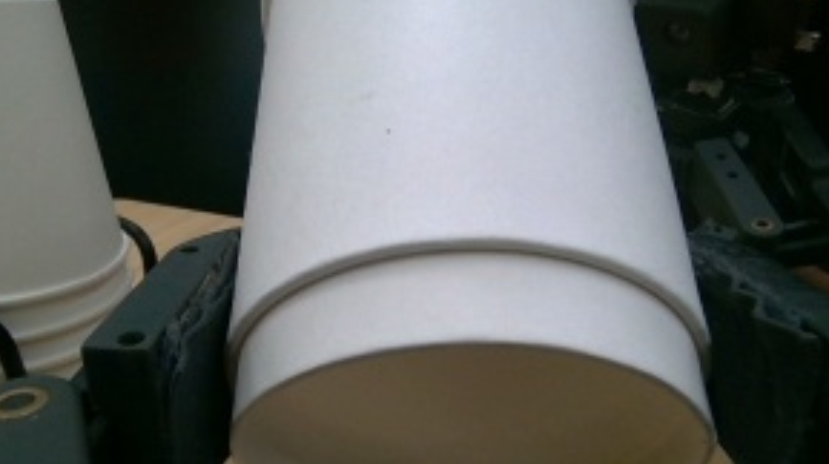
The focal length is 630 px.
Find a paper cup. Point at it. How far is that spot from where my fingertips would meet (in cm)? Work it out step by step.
Where the fingertips would meet: at (448, 274), depth ≈ 11.2 cm
Paper cup: at (466, 339), depth ≈ 6.1 cm
Ahead = object depth - fingertip depth = 6.1 - 11.2 = -5.1 cm
Right of the fingertips ≈ -0.3 cm
Down from the fingertips ≈ 0.5 cm
Total distance = sqrt(ahead^2 + right^2 + down^2) = sqrt((-5.1)^2 + (-0.3)^2 + 0.5^2) = 5.1 cm
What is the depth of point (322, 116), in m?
0.08
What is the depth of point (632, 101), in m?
0.09
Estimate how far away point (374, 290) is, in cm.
6.6
